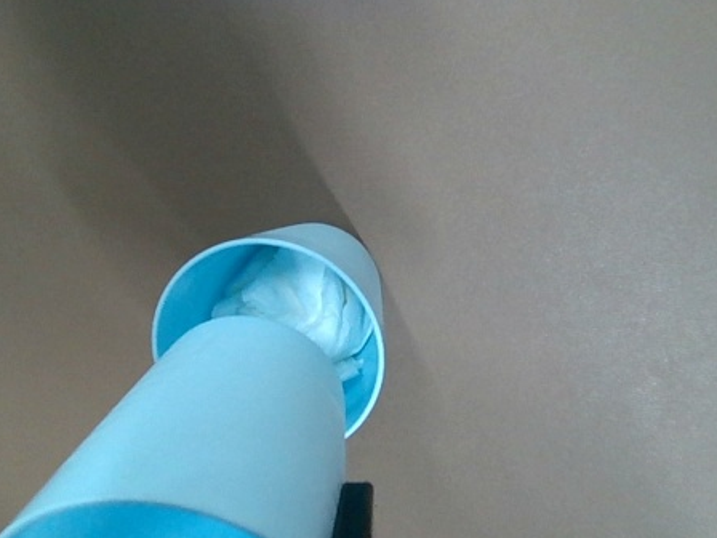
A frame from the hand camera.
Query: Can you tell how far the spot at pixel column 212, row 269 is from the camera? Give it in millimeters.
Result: 237 millimeters
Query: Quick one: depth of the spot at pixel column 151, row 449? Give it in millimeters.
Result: 125 millimeters
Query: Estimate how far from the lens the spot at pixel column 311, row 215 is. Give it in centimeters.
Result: 27.0 centimeters
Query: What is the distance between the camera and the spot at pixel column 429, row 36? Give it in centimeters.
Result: 24.7 centimeters
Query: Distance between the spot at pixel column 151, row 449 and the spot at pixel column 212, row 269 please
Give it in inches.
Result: 4.7 inches
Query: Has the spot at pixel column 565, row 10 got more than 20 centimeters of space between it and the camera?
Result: Yep
